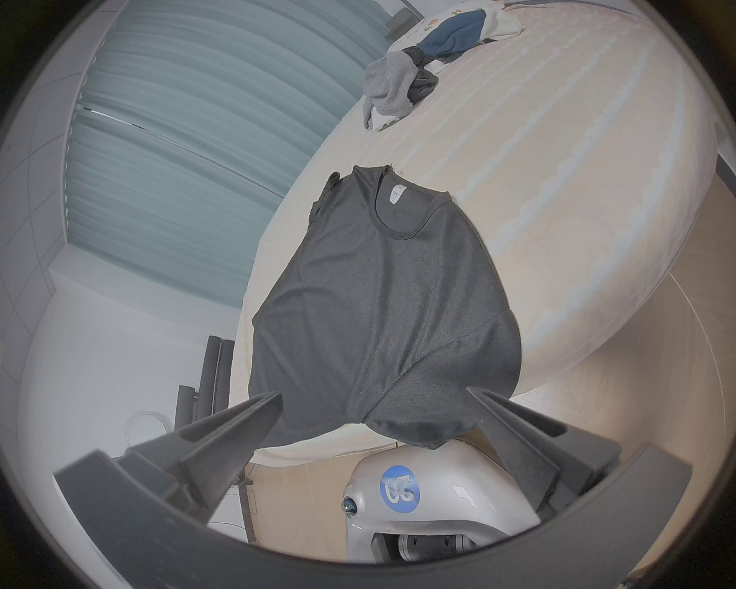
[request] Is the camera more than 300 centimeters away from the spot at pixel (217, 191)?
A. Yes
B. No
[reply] B
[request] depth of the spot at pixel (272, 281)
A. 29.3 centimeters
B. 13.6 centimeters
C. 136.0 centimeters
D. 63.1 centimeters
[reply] D
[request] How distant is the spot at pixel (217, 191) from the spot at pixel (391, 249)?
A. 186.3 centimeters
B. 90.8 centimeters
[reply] A
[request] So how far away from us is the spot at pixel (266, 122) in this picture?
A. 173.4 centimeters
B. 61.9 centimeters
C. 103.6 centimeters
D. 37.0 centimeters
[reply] C
